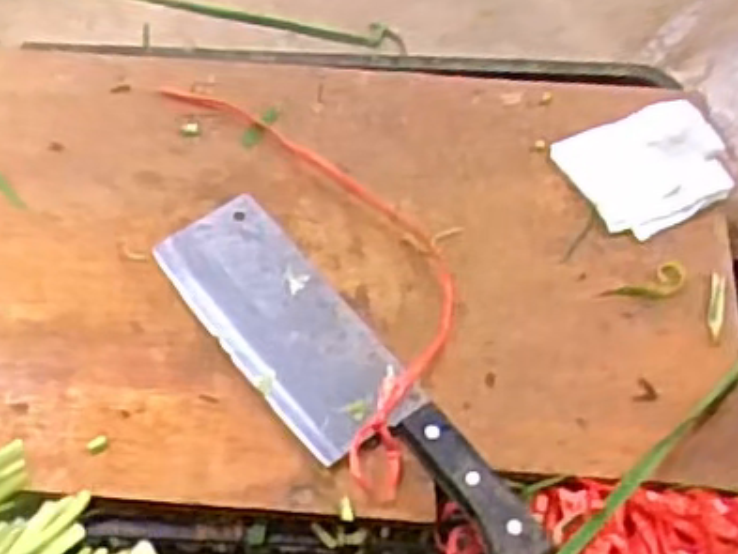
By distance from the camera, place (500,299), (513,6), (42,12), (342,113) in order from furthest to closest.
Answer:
(513,6) → (42,12) → (342,113) → (500,299)

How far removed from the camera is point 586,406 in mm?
609

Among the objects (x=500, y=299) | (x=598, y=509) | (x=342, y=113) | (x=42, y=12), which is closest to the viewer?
(x=598, y=509)

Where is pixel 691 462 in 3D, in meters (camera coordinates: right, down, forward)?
(0.173, 0.100, 0.605)

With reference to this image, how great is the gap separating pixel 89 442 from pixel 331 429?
0.419 feet

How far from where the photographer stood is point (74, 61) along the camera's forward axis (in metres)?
0.731

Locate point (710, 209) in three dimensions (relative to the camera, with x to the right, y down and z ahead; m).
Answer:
(0.207, -0.041, 0.689)

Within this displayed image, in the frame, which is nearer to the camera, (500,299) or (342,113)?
(500,299)

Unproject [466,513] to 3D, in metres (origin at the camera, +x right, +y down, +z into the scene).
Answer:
(0.049, 0.119, 0.560)

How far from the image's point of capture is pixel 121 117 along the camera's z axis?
0.703m

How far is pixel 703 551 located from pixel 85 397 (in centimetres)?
32.7

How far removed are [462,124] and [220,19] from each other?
1.708 ft

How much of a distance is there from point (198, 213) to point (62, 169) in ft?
0.301

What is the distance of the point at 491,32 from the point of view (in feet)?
3.930

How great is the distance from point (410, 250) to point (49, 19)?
1.994 feet

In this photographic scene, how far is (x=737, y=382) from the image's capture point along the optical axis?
0.623m

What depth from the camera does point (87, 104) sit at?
0.707 metres

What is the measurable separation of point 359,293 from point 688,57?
0.304m

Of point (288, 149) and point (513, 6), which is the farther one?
point (513, 6)

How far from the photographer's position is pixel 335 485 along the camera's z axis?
575 mm

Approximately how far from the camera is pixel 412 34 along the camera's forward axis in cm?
118.1

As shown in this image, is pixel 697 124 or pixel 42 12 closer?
pixel 697 124

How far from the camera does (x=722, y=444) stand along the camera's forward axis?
60.4 centimetres
